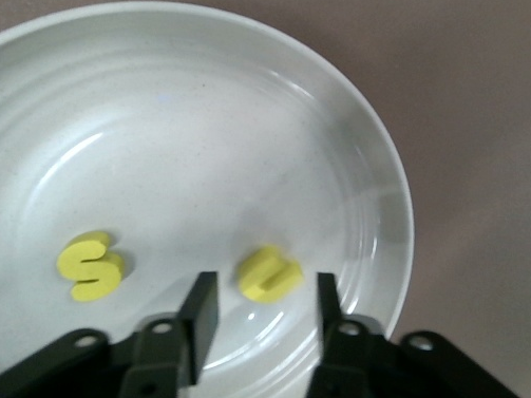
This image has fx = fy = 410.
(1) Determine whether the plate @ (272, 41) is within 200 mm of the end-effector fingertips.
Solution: Yes
